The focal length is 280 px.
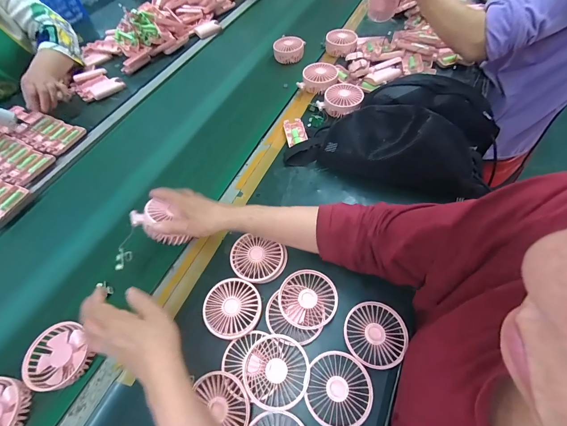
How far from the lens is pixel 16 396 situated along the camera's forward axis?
0.40m

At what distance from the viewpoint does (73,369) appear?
408 millimetres

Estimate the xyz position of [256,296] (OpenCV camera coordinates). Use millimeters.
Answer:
(-42, 129, 436)

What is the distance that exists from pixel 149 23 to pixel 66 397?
105.2cm

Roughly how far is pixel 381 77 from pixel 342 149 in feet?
0.94

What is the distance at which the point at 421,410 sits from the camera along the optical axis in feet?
0.84

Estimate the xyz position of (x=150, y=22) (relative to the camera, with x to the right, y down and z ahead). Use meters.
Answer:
(-0.444, -0.635, 0.935)

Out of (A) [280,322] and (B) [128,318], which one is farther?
(A) [280,322]

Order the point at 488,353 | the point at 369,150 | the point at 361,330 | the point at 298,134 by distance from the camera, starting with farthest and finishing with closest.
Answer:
the point at 298,134 > the point at 369,150 > the point at 361,330 > the point at 488,353

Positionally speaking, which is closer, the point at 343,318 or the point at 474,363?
the point at 474,363

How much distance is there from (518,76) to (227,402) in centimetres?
89.7

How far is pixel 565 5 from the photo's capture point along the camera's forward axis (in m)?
0.49

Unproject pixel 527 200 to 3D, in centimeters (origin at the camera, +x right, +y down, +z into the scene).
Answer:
(19.0, -1.0, 21.8)

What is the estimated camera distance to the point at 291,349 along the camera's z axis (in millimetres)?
400

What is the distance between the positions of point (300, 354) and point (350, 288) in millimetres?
122

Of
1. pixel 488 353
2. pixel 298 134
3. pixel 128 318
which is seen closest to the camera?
pixel 488 353

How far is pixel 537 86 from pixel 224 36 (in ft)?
3.10

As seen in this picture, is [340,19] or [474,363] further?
[340,19]

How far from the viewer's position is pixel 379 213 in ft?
1.24

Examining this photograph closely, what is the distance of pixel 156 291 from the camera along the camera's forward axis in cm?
46.8

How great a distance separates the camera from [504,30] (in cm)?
52.2

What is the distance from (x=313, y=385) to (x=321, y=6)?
1.32m

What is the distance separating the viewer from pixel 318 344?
0.40m
